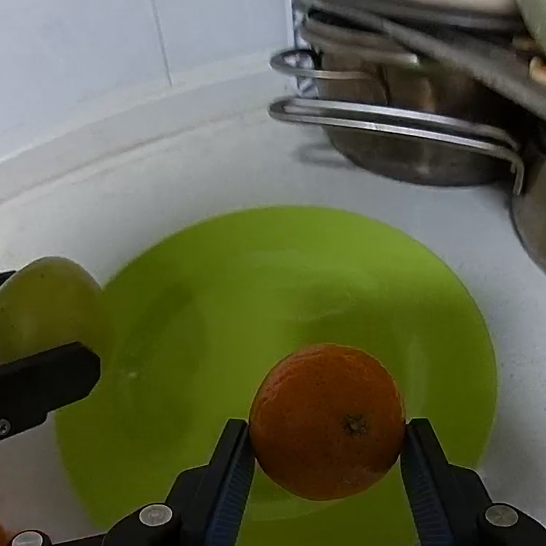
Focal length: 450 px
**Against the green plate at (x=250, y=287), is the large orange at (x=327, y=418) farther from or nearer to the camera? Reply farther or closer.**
closer

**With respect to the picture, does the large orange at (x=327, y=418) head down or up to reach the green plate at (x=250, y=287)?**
up

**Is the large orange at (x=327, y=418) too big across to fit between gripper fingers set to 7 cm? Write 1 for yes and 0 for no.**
0

